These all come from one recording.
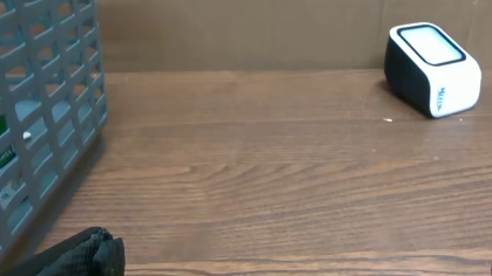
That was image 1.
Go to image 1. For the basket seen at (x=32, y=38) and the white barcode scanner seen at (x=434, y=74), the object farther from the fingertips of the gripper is the white barcode scanner.
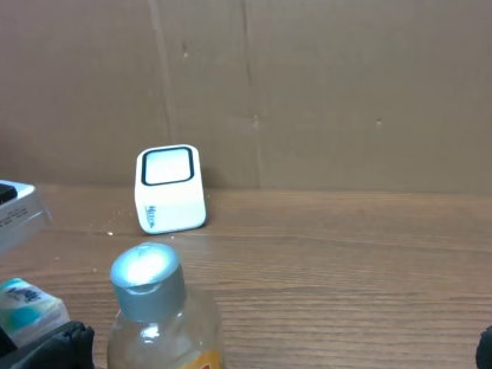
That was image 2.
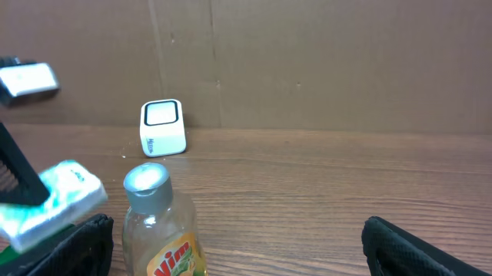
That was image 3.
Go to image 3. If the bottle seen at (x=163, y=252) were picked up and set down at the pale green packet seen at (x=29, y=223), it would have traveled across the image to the left.
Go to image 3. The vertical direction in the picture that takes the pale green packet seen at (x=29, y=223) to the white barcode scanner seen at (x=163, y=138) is up.
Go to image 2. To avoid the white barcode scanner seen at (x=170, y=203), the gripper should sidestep right.
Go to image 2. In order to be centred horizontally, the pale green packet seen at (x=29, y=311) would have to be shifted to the right.
